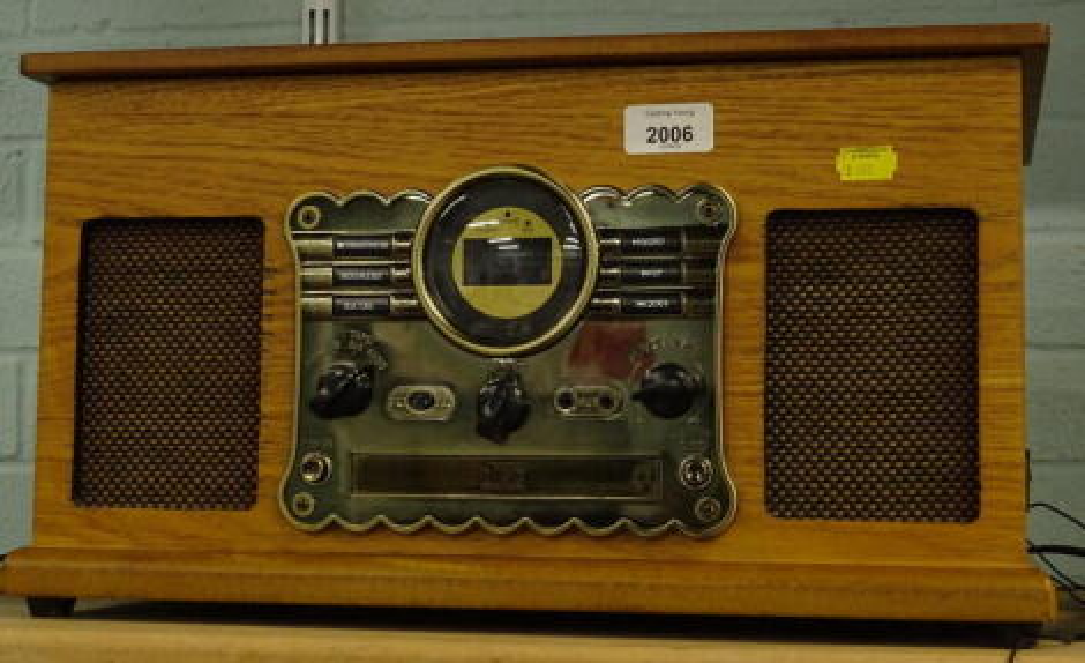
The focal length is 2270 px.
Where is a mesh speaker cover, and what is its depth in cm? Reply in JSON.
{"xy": [871, 366], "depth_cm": 101.7}
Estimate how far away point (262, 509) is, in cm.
104.6
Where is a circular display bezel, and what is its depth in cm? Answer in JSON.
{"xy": [543, 313], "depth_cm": 103.0}
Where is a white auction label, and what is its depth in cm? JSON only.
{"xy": [668, 128], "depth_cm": 102.7}
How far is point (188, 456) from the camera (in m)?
1.066
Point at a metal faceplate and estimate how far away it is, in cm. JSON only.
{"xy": [562, 380], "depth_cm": 102.7}
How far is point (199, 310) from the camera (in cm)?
106.8
